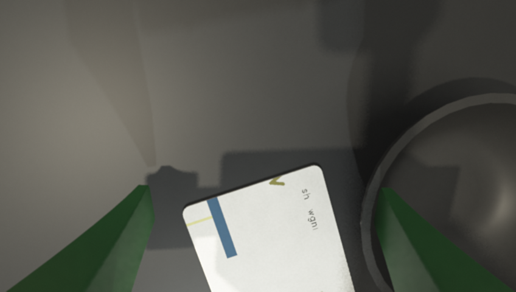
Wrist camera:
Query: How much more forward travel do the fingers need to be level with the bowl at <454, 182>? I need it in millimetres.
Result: Approximately 22 mm.
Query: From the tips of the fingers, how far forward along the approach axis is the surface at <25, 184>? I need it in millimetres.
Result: Looks like 8 mm.
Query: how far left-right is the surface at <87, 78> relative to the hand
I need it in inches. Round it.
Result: Close to 2 in left.
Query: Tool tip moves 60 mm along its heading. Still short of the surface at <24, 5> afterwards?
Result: No
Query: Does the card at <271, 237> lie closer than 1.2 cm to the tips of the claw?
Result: No
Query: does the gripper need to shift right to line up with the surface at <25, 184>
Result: No
